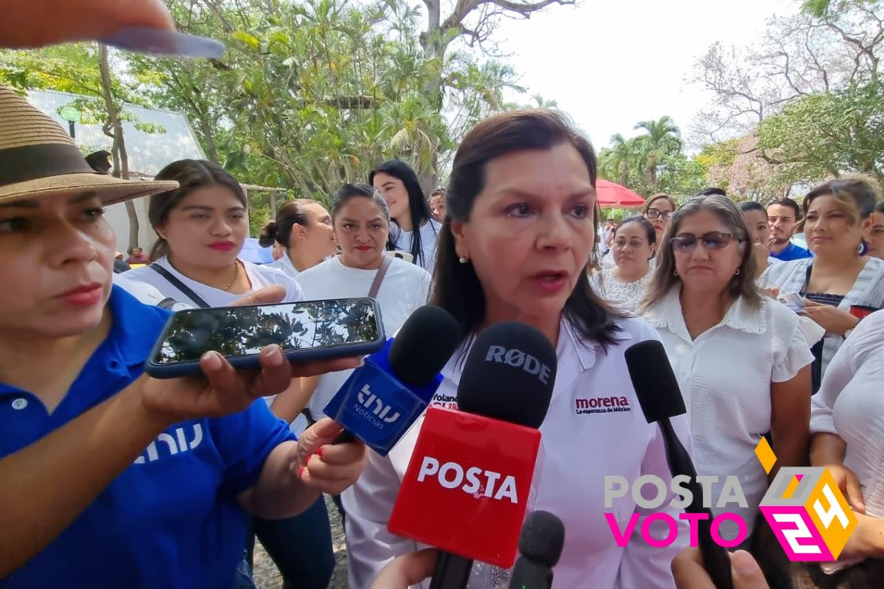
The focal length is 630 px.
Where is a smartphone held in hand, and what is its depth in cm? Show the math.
Pixel: (267, 329)
Edge pixels: (154, 346), (382, 322)
Size in pixels = √((382 − 154)² + (346 − 322)²) = 229 px
Actual size ≈ 18.2 cm
Depth = focal length × actual size ÷ size in pixels = 630 × 18.2 ÷ 229 = 50.1 cm
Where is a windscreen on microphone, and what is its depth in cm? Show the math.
Pixel: (508, 375)
Edge pixels: (492, 418), (527, 325)
Size in pixels = √((527 − 492)² + (418 − 325)²) = 99 px
Actual size ≈ 7.1 cm
Depth = focal length × actual size ÷ size in pixels = 630 × 7.1 ÷ 99 = 45.2 cm
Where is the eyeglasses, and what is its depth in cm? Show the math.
Pixel: (706, 239)
Edge pixels: (669, 242), (742, 239)
Size in pixels = √((742 − 669)² + (242 − 239)²) = 73 px
Actual size ≈ 12.8 cm
Depth = focal length × actual size ÷ size in pixels = 630 × 12.8 ÷ 73 = 110.5 cm
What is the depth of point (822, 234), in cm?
146.4
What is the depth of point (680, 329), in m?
1.069
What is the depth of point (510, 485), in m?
0.410
